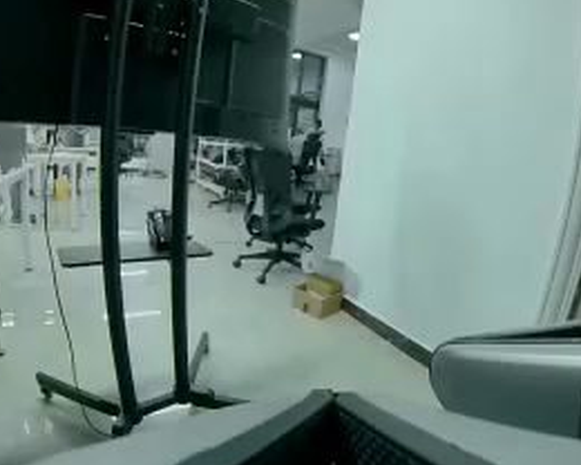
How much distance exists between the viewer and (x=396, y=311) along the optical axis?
172.6 centimetres

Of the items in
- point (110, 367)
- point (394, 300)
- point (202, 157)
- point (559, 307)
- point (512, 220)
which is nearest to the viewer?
point (559, 307)

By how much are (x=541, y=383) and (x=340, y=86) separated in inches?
178.89

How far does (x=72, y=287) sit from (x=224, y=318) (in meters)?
1.05

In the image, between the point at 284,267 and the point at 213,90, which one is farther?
the point at 284,267

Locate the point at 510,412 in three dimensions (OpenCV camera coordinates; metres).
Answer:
(0.060, 0.051, 0.076)

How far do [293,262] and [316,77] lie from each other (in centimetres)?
277.8

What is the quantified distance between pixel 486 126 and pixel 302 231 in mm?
1522

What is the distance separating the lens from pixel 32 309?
1.68m

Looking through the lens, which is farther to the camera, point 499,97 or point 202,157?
point 202,157

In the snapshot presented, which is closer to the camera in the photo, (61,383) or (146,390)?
(61,383)

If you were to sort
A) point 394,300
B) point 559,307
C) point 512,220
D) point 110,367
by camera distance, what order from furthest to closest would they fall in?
point 394,300
point 110,367
point 512,220
point 559,307

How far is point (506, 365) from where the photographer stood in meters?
0.08

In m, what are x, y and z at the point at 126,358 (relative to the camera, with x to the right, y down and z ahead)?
(-0.491, 0.372, 0.933)

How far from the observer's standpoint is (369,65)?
187.1cm

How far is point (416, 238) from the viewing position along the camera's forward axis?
1.60 metres

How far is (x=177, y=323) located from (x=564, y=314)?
4.461 ft

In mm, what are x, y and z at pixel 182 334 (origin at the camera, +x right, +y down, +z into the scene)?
(-351, 326, 1053)

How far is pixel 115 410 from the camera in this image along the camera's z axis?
97.6 centimetres

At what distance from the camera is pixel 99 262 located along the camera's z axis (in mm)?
882

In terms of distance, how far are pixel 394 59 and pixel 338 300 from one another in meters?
1.47

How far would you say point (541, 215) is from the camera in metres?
1.06

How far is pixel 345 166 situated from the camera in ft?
6.83
